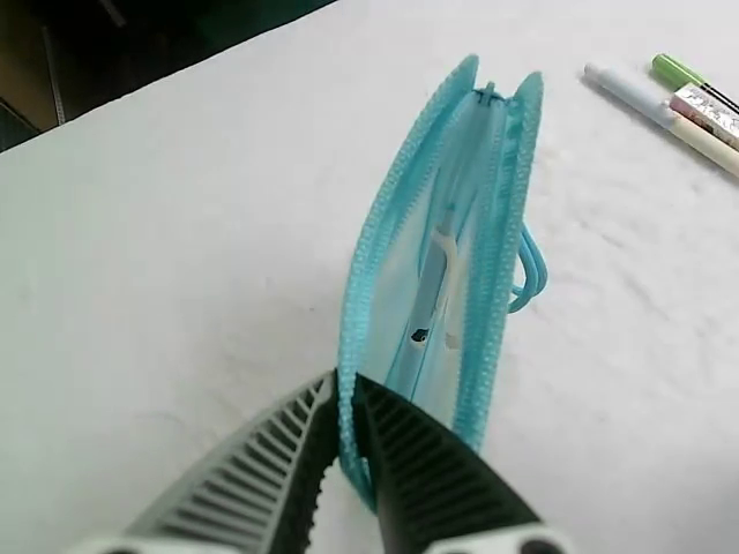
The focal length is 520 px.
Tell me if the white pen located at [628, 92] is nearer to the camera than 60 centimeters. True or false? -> true
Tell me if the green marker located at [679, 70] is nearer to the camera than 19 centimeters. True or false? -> false
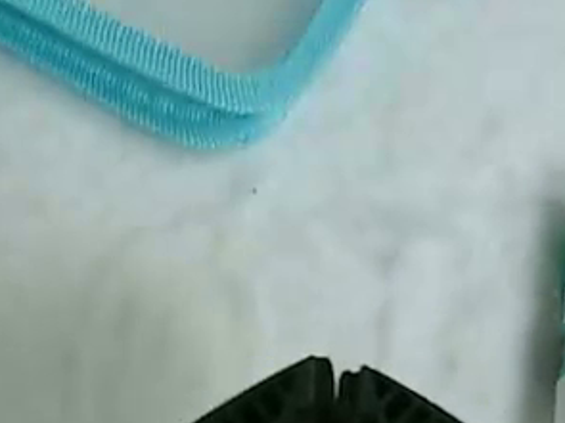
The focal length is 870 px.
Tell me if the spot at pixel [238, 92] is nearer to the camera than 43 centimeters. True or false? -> true
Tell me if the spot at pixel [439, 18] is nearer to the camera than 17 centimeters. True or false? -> false
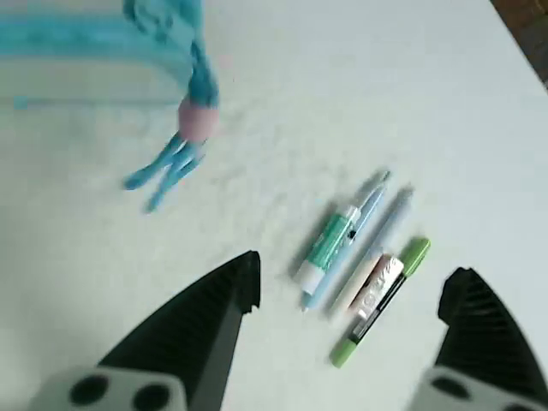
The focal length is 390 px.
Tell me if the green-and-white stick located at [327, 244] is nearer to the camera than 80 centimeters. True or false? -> true
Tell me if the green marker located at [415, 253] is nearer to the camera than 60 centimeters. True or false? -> true
